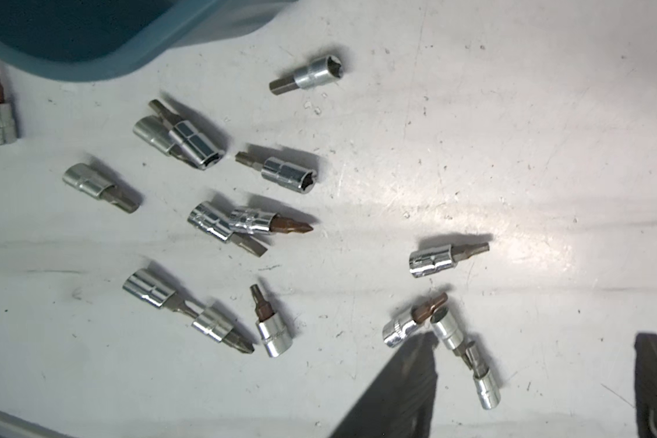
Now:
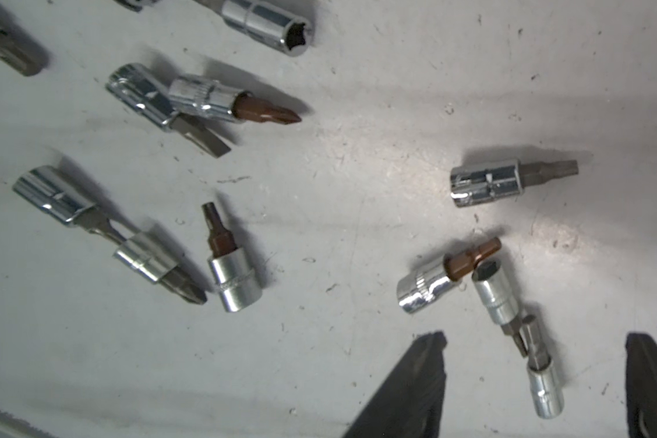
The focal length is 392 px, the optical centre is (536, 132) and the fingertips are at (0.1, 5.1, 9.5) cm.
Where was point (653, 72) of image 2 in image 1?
[527, 186]
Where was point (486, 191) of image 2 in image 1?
[432, 267]
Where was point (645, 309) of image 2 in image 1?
[546, 331]
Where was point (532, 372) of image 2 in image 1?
[476, 379]
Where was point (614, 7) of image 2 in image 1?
[499, 151]
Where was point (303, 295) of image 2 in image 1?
[320, 340]
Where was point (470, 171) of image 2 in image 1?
[421, 254]
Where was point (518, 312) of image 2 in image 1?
[463, 340]
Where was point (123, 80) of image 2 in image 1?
[199, 215]
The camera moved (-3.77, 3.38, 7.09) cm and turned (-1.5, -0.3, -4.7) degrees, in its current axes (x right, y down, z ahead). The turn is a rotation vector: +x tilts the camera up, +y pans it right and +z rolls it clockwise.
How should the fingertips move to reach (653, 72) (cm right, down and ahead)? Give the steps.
Same point in image 1: (527, 186)
Lens distortion: small
Corrected for the turn = (527, 186) rotated by (1.5, 0.3, 4.7) degrees = (525, 175)
Disparity in x = 525 - 653 = -128 px
Pixels from centre = 525 - 536 = -11 px
Depth = (focal length · move right - pixels from centre · move ahead) / disparity = (392 · (-3.77) - (-11) · 7.09) / (-128) = (-1477.84 - (-77.99)) / (-128) = -1399.85 / (-128) = 10.9 cm
Right of the camera = (x - centre x) · depth / focal length = (653 - 536) · 10.9 / 392 = 3.3 cm
Down from the camera = (y - centre y) · depth / focal length = (72 - 132) · 10.9 / 392 = -1.7 cm
Offset = (right, down, depth) - fingertips = (3.3, -1.7, 10.9) - (0.1, 5.1, 9.5) = (3.2, -6.8, 1.4) cm
Would the fingertips close on that exact spot? no
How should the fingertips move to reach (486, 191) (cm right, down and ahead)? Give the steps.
Same point in image 1: (432, 267)
Lens distortion: small
Corrected for the turn = (432, 267) rotated by (1.5, 0.3, 4.7) degrees = (425, 247)
Disparity in x = 425 - 486 = -61 px
Pixels from centre = 425 - 536 = -111 px
Depth = (focal length · move right - pixels from centre · move ahead) / disparity = (392 · (-3.77) - (-111) · 7.09) / (-61) = (-1477.84 - (-786.99)) / (-61) = -690.85 / (-61) = 11.3 cm
Right of the camera = (x - centre x) · depth / focal length = (486 - 536) · 11.3 / 392 = -1.4 cm
Down from the camera = (y - centre y) · depth / focal length = (191 - 132) · 11.3 / 392 = 1.7 cm
Offset = (right, down, depth) - fingertips = (-1.4, 1.7, 11.3) - (0.1, 5.1, 9.5) = (-1.5, -3.4, 1.8) cm
Would the fingertips close on that exact spot? no
